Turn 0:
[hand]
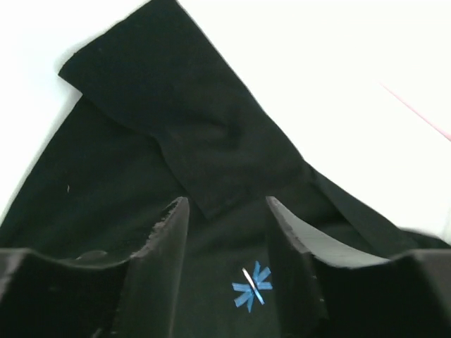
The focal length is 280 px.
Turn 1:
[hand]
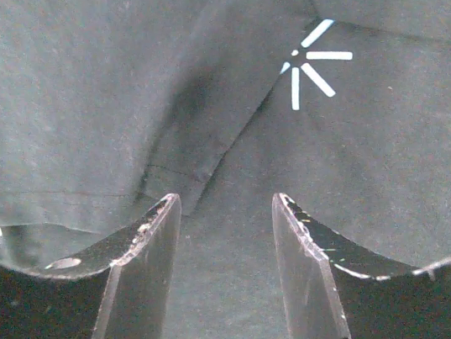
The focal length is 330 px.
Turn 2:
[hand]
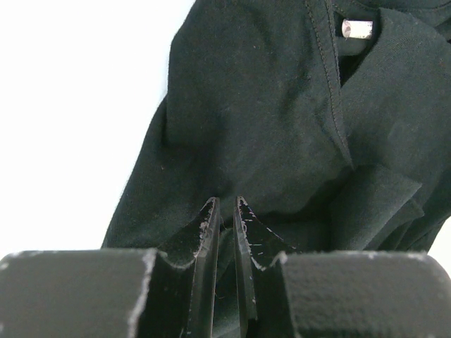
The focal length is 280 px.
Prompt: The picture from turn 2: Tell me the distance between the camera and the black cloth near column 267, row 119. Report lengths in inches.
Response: About 5.8 inches

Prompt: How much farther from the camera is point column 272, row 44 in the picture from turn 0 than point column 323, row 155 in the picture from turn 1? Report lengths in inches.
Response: 4.3 inches

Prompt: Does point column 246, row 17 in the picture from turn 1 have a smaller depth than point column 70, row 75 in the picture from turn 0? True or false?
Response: True

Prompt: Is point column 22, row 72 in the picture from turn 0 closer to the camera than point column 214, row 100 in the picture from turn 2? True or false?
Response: False

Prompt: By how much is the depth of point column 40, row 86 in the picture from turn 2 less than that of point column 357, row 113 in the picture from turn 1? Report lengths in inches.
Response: 1.7 inches

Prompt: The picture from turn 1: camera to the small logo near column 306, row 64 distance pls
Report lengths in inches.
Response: About 6.3 inches

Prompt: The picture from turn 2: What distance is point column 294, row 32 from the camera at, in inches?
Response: About 4.8 inches

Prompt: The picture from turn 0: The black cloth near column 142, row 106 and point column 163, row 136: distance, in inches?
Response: About 1.2 inches

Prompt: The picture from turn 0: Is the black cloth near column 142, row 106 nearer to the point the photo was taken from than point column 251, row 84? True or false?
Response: True

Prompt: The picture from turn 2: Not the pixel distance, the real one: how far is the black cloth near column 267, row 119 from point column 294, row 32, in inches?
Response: About 1.8 inches

